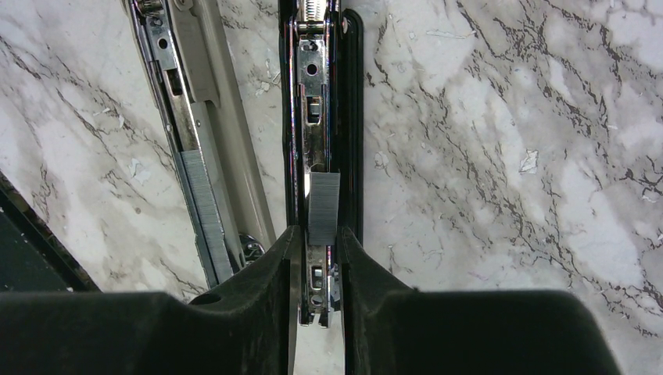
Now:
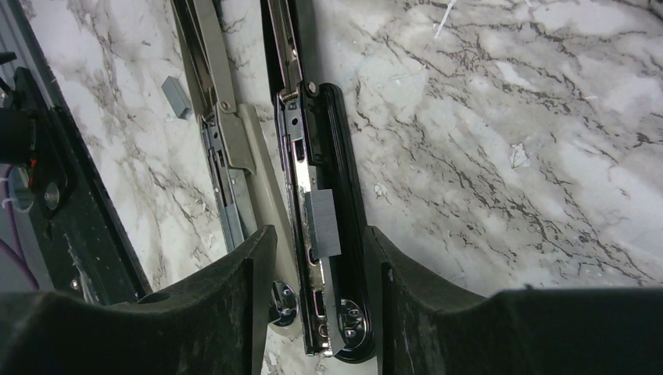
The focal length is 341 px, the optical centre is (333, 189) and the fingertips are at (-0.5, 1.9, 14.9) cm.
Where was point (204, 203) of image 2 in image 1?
[121, 117]
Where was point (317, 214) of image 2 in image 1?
[322, 196]
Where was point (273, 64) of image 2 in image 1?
out of view
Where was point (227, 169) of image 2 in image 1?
[187, 102]
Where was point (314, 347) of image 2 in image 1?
[307, 317]
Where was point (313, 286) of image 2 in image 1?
[310, 261]
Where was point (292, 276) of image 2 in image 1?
[255, 227]
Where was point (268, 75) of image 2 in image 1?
out of view
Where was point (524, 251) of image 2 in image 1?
[500, 241]
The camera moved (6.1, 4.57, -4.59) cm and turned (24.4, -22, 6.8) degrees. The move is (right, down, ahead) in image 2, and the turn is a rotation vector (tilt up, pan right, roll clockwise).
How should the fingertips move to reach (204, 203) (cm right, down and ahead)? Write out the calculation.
Match in image 1: (121, 117)
Lens distortion: small
Corrected for the turn = (121, 117) rotated by (-24.4, 22, -6.8) degrees = (275, 281)
Shift in y = 281 - 203 = 78 px
Pixels from centre = 281 - 189 = 92 px
Depth = (focal length * move down - pixels from centre * move ahead) / shift = (341 * 4.57 - 92 * (-4.59)) / 78 = (1558.37 - (-422.28)) / 78 = 1980.65 / 78 = 25.4 cm
Right of the camera = (x - centre x) * depth / focal length = (204 - 333) * 25.4 / 341 = -9.6 cm
Down from the camera = (y - centre y) * depth / focal length = (203 - 189) * 25.4 / 341 = 1.0 cm
From the fingertips = (right, down, depth) - fingertips = (-9.6, 1.0, 25.4) - (-0.5, 1.9, 14.9) = (-9.1, -0.9, 10.5) cm
Would the fingertips close on that exact spot? no
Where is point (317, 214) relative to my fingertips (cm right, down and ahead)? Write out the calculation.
Match in image 1: (322, 196)
Lens distortion: small
Corrected for the turn = (322, 196) rotated by (-24.4, 22, -6.8) degrees = (478, 353)
Shift in x = 478 - 317 = 161 px
Pixels from centre = 478 - 333 = 145 px
Depth = (focal length * move right - pixels from centre * move ahead) / shift = (341 * 6.1 - 145 * (-4.59)) / 161 = (2080.1 - (-665.55)) / 161 = 2745.65 / 161 = 17.1 cm
Right of the camera = (x - centre x) * depth / focal length = (317 - 333) * 17.1 / 341 = -0.8 cm
Down from the camera = (y - centre y) * depth / focal length = (214 - 189) * 17.1 / 341 = 1.3 cm
From the fingertips = (right, down, depth) - fingertips = (-0.8, 1.3, 17.1) - (-0.5, 1.9, 14.9) = (-0.3, -0.6, 2.2) cm
Would the fingertips close on that exact spot? no
